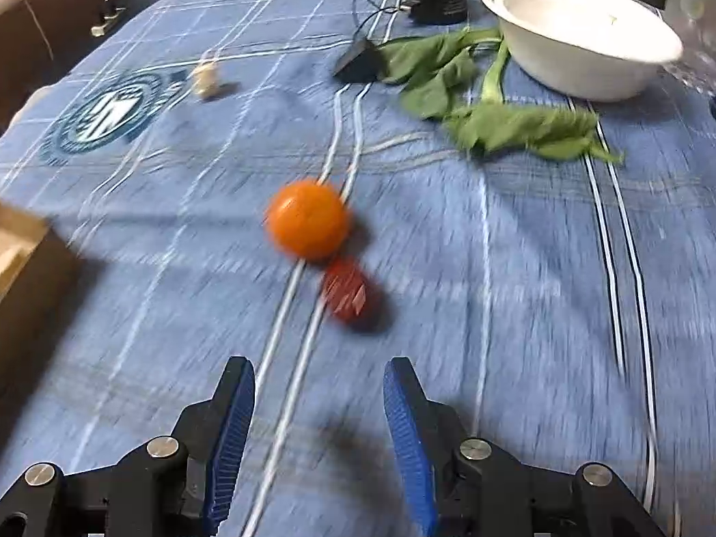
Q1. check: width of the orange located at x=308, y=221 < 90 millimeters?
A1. Yes.

